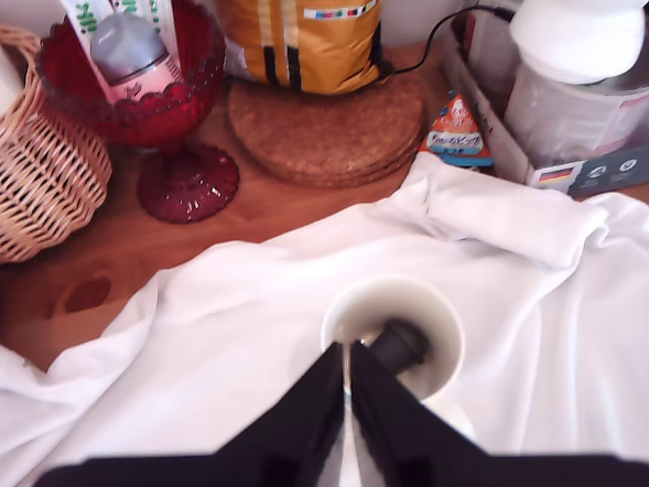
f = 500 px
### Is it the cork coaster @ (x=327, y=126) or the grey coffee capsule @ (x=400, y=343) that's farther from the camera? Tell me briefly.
The cork coaster.

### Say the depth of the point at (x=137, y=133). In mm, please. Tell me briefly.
Maybe 344 millimeters.

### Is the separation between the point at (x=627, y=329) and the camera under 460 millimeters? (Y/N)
Y

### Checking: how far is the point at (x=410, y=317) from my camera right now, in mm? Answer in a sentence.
The depth is 329 millimeters.

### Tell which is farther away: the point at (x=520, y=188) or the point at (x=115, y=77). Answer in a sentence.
I'd go with the point at (x=520, y=188).

